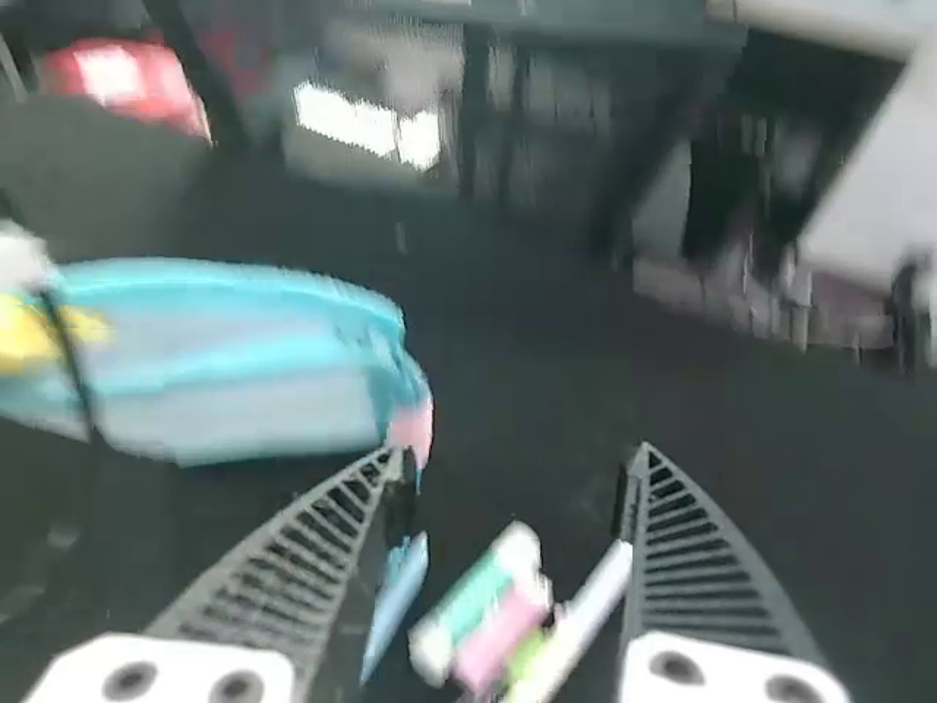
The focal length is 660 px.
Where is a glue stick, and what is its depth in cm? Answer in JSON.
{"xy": [513, 557], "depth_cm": 34.7}
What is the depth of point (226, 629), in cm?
8.2
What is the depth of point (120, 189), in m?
0.533
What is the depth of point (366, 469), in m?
0.120
